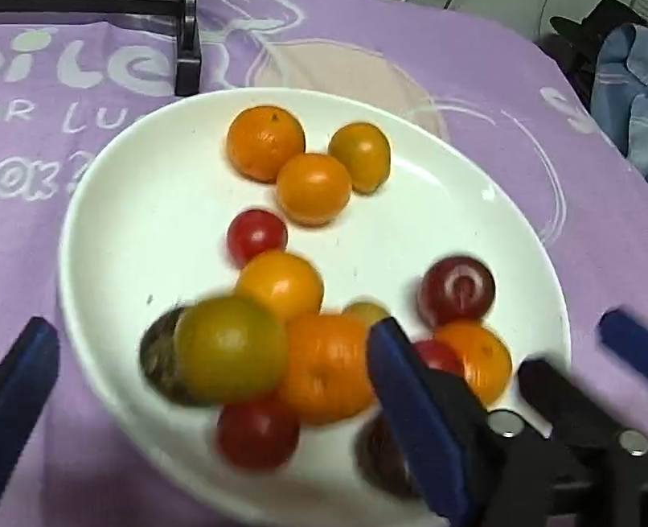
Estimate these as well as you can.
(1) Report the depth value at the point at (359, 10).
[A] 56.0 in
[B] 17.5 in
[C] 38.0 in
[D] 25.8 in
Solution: [B]
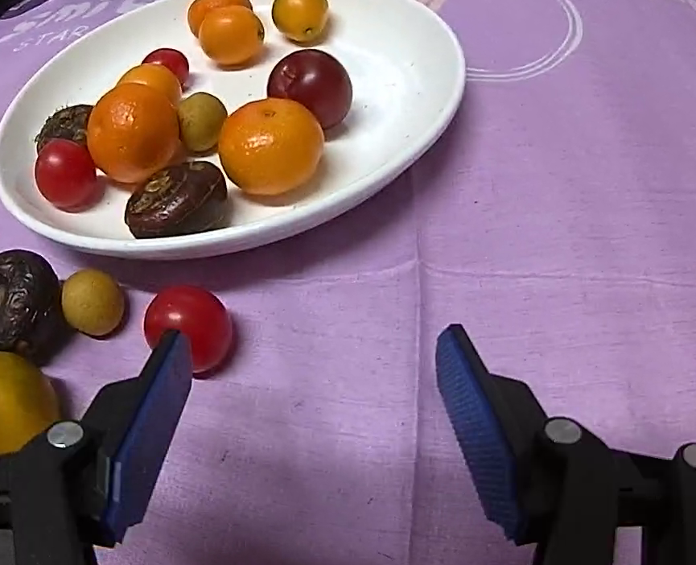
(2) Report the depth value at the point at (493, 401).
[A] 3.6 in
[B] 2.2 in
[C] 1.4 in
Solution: [A]
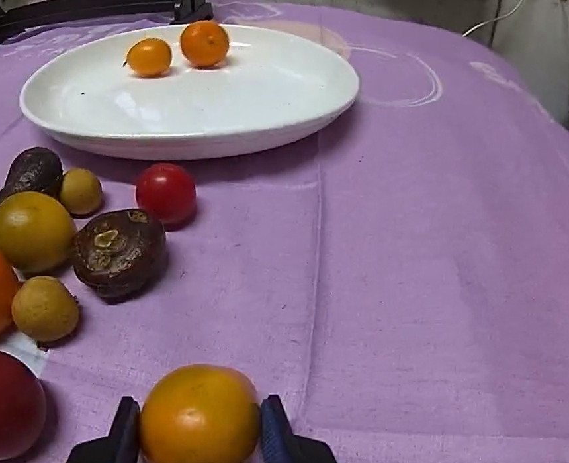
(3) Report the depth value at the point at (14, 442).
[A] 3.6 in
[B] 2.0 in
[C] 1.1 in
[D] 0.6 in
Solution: [A]
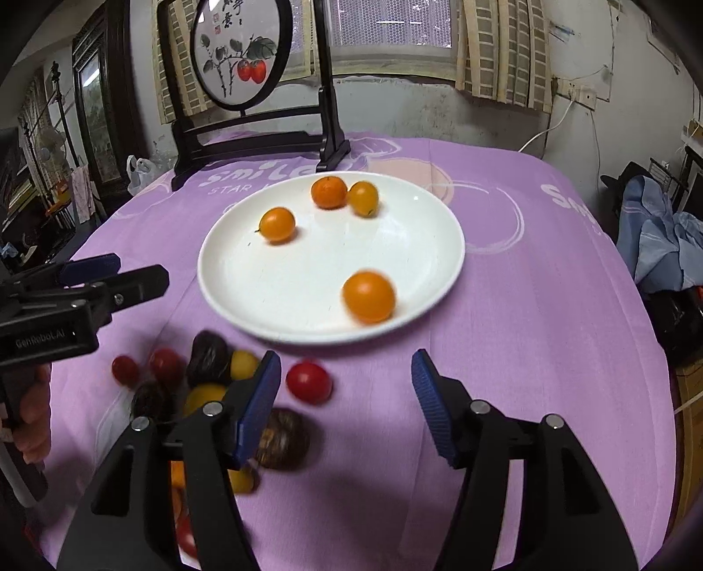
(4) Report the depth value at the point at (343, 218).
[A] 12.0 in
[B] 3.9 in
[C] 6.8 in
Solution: [A]
